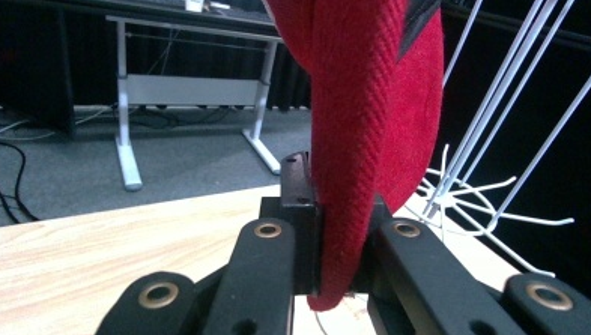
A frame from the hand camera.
Pixel [576, 29] has a depth from the camera of 85 cm.
The distance between the lens and the red fabric at [358, 123] is 7 cm.
In this image, the depth of pixel [313, 266] is roughly 9 cm.
